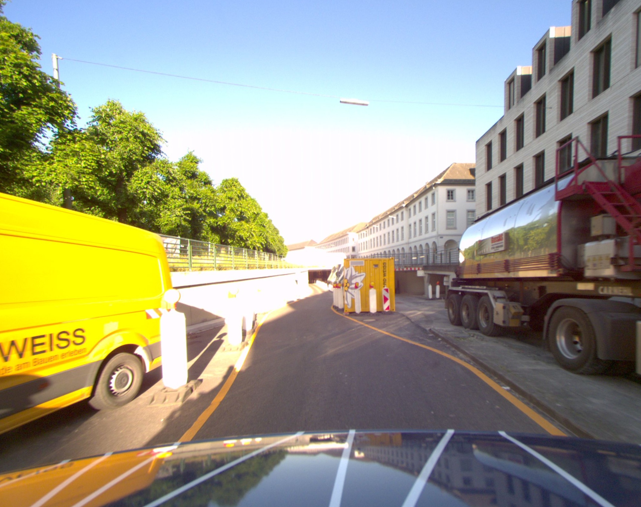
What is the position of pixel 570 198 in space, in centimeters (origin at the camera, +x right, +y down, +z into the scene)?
(382, -84, 412)

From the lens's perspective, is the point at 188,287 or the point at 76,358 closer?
the point at 76,358

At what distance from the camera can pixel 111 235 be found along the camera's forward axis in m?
4.38

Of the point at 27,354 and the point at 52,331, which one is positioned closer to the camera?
the point at 27,354

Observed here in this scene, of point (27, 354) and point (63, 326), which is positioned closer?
point (27, 354)

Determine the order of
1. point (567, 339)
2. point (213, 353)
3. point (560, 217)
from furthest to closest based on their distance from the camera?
point (213, 353) → point (560, 217) → point (567, 339)

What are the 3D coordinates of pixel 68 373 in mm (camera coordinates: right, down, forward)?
(-2713, 1328, 3391)

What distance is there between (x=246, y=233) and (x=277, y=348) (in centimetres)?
2499

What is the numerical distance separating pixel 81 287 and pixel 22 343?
2.72 feet

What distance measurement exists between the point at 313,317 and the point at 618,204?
1198cm

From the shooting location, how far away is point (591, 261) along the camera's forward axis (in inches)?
146

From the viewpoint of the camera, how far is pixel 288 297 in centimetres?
2869

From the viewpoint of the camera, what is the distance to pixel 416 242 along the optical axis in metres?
50.4

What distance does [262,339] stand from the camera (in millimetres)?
8983

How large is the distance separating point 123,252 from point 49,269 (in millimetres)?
1038

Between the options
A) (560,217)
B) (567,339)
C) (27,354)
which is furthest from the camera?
(560,217)

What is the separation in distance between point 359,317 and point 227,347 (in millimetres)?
6649

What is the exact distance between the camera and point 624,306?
3529 millimetres

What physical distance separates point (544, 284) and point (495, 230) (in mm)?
2299

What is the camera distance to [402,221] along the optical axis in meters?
57.3

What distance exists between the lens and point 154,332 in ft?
14.0

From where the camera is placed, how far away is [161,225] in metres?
32.8

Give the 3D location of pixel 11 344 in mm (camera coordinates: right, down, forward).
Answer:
(-2809, 859, 2951)
